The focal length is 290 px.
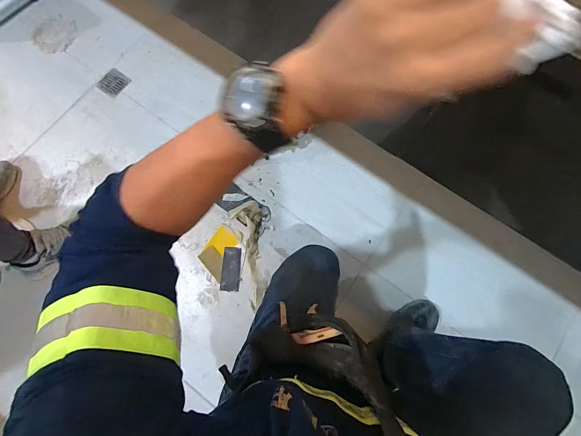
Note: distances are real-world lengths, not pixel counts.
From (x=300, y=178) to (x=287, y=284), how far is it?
1.493 ft

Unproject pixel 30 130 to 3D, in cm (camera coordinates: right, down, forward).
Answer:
(-99.0, -33.5, 110.5)

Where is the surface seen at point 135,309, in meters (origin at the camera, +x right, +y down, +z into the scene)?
(-0.124, 0.073, 0.232)

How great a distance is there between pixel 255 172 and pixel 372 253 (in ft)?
1.595

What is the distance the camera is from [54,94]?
44.19 inches

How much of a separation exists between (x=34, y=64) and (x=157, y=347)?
150.0 cm

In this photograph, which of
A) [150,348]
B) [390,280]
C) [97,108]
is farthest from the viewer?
[97,108]

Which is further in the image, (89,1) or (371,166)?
(89,1)

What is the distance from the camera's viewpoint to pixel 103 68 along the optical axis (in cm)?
116.5

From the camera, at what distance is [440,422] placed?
458 millimetres

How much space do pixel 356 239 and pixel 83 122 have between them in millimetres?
1087

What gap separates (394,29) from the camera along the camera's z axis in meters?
0.158

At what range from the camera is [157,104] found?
1.186 metres

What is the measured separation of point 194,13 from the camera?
1.217 meters

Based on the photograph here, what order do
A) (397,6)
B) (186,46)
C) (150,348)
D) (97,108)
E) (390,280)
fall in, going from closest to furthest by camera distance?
(397,6), (150,348), (390,280), (97,108), (186,46)

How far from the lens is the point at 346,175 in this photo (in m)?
0.991

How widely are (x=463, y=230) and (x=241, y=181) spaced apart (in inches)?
30.39

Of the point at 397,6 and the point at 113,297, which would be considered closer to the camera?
the point at 397,6

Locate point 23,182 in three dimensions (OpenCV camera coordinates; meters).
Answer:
(-0.963, -0.128, 1.048)

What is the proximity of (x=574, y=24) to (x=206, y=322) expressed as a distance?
958mm

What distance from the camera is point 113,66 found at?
1166mm

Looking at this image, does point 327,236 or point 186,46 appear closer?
point 327,236

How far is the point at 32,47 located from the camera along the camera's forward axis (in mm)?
1170
